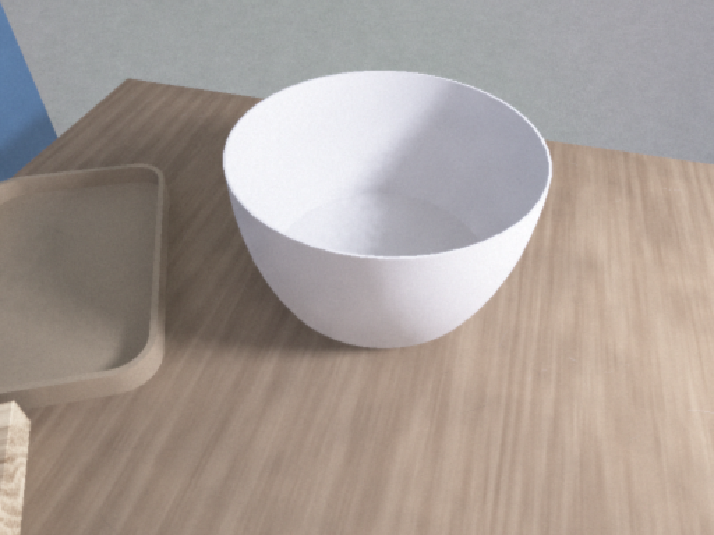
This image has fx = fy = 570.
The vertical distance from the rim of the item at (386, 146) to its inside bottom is 0.105 m.
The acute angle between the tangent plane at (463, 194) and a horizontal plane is 71 degrees.
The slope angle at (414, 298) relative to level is 84 degrees.
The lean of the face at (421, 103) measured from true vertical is 3 degrees.
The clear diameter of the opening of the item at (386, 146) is 0.211 m.
